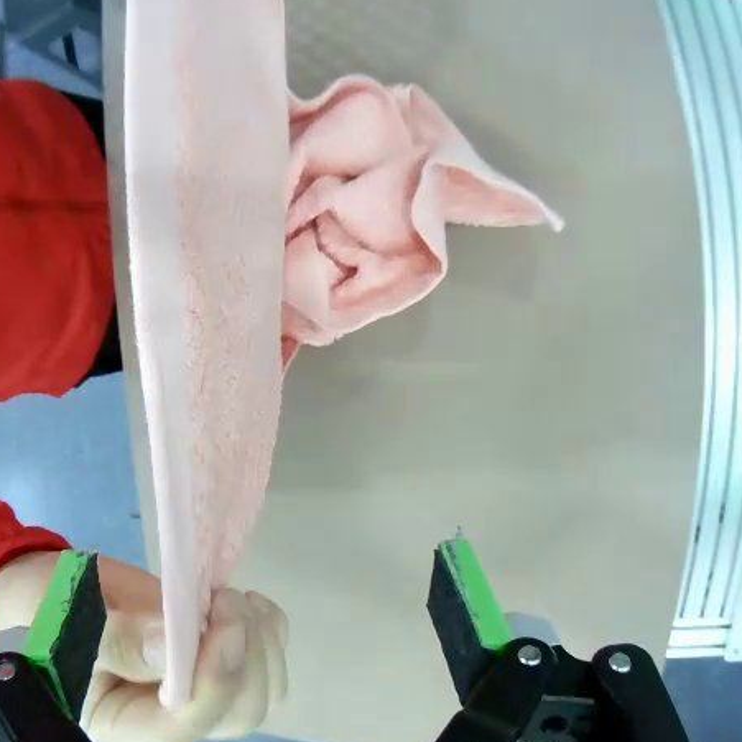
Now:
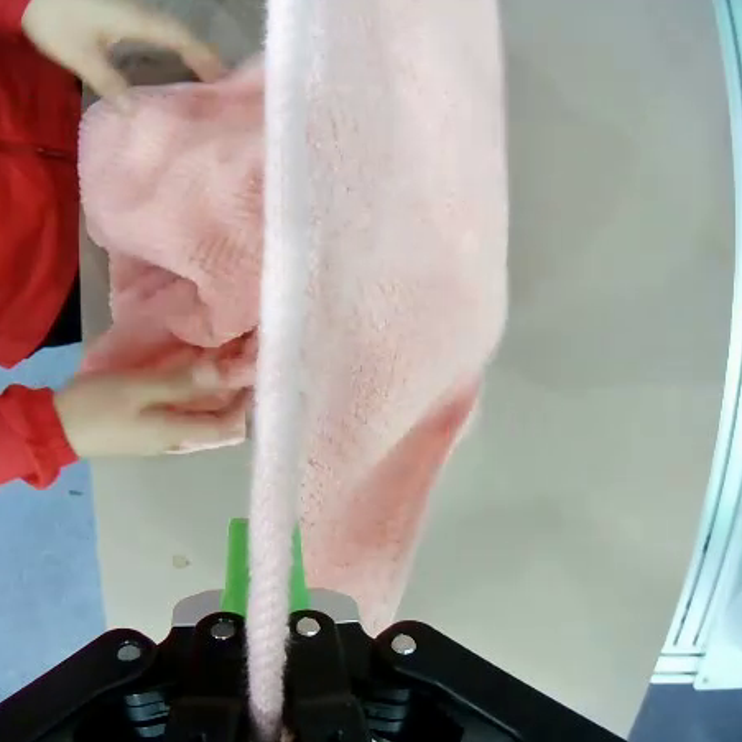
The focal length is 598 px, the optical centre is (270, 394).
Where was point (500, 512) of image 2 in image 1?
[501, 494]
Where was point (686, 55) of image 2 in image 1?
[630, 45]
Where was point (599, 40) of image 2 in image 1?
[545, 45]
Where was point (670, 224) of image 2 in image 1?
[630, 209]
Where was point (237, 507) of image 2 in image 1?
hidden
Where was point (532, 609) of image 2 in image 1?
[541, 585]
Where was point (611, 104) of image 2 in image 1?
[562, 104]
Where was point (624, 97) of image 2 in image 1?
[574, 96]
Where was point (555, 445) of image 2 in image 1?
[544, 427]
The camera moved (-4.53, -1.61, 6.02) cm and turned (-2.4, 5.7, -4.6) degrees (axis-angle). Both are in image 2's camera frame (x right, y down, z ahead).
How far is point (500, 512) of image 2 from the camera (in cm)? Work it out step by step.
Same point in image 1: (501, 494)
Lens distortion: too large to triangulate
Depth by eye ≈ 48.5 cm
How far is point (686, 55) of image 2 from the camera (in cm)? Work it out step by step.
Same point in image 1: (630, 45)
Lens distortion: too large to triangulate
Depth by eye ≈ 35.4 cm
